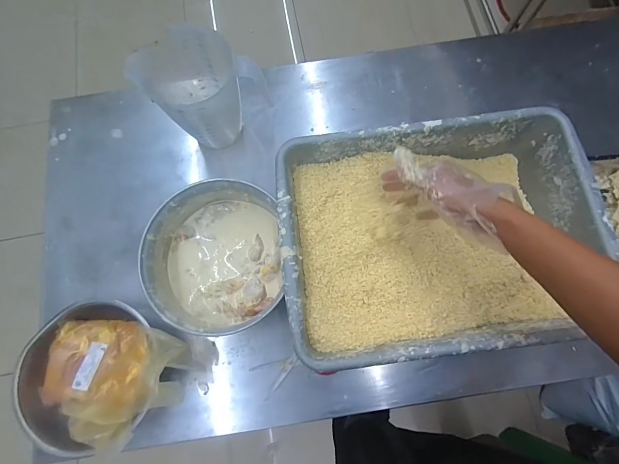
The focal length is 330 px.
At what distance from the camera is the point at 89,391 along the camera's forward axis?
1.630 ft

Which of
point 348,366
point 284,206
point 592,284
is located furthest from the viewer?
point 284,206

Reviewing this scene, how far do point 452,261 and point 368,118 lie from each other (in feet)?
1.086

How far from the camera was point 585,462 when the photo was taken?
3.803 ft

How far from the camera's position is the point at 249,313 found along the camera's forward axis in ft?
1.728

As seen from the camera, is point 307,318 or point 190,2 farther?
point 190,2

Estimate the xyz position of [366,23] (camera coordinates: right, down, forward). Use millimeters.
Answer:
(337, -1236, 1948)

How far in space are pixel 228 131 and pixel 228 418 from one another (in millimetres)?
528

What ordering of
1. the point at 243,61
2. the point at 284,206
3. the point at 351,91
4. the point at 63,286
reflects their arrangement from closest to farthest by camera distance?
the point at 284,206 → the point at 243,61 → the point at 63,286 → the point at 351,91

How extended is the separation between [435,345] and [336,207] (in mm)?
248

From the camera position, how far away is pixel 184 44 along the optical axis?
0.548m

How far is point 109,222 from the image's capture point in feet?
2.096

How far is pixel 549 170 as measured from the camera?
0.530 m

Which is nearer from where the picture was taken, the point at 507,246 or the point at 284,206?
the point at 507,246

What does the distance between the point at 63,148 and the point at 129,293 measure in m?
0.344

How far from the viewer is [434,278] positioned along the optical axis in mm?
519

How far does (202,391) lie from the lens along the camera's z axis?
56.4 centimetres

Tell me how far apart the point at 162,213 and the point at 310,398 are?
0.386 metres

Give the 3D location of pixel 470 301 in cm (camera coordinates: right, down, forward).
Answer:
(25.0, 10.8, 51.1)

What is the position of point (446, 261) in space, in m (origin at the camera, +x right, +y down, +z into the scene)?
(0.224, 0.048, 0.536)

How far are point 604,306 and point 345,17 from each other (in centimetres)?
216.6

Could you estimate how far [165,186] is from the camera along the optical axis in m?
0.654
